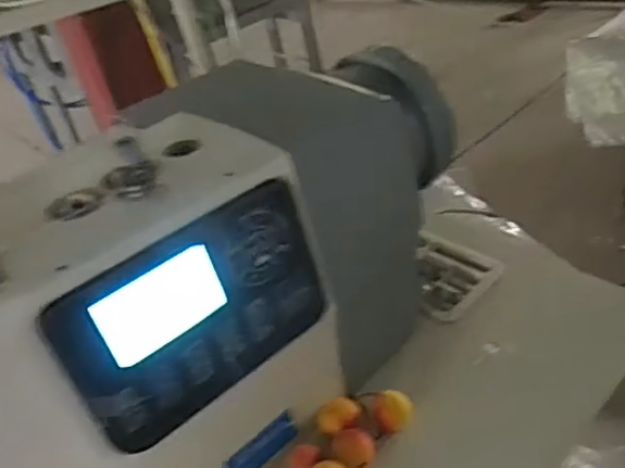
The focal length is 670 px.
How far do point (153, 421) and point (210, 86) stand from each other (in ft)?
0.82

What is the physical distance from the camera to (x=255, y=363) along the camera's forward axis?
0.40 meters

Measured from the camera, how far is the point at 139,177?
1.197 feet

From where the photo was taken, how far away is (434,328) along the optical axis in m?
0.54

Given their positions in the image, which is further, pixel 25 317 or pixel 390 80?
pixel 390 80

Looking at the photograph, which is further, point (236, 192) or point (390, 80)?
point (390, 80)

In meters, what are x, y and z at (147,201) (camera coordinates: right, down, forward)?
(-0.086, -0.017, 0.367)

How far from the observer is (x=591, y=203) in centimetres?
175.2

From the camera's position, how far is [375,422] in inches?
18.94

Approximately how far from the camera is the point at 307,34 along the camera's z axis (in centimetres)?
187.6

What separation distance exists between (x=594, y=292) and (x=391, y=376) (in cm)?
18.3

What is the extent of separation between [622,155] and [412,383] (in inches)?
54.69

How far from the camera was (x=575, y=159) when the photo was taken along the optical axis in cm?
178.3

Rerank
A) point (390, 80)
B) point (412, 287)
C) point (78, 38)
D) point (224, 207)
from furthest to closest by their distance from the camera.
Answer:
point (78, 38) > point (412, 287) > point (390, 80) > point (224, 207)

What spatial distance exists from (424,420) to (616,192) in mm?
1414

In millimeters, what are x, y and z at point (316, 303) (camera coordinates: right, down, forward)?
(3, 44, 428)

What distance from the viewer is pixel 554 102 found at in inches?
72.01

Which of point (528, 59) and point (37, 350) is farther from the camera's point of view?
point (528, 59)

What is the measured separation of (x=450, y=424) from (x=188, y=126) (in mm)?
281

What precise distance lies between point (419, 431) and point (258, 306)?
0.17 meters

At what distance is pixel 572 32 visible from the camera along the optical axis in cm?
203.3

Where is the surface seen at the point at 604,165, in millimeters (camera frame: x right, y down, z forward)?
(774, -182, 1706)

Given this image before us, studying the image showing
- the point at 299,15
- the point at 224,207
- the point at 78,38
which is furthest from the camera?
the point at 299,15
